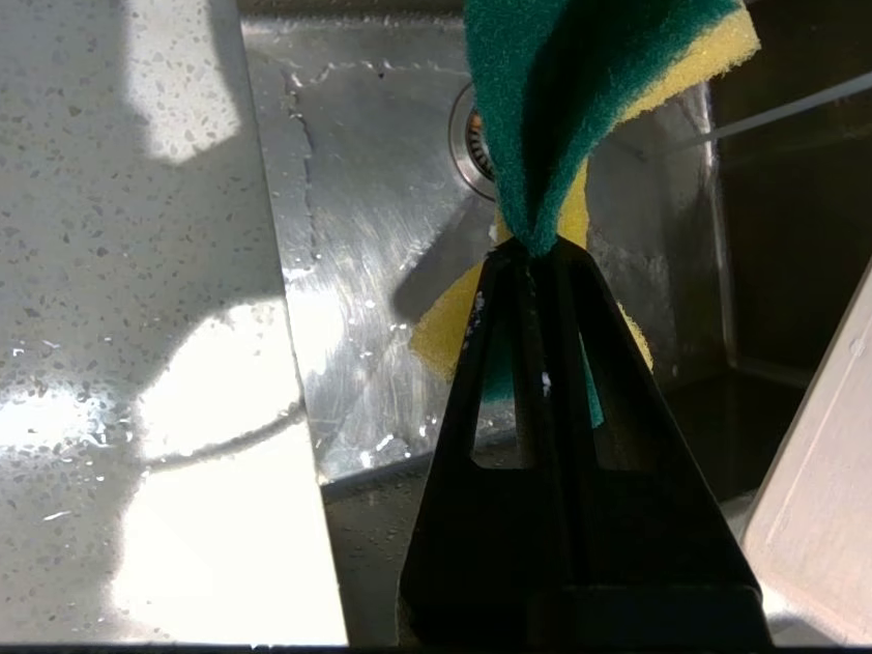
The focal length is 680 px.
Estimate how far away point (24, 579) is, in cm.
27.3
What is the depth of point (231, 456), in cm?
30.8
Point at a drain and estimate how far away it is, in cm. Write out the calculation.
Location: (470, 154)
Endpoints: (456, 99), (480, 193)
Apparent span = sqrt((480 - 456)**2 + (193 - 99)**2) = 97 px
Actual span ~ 8.6 cm
Distance = focal length * actual span / apparent span = 680 * 8.6 / 97 = 60.3 cm
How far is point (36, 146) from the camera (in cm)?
27.6
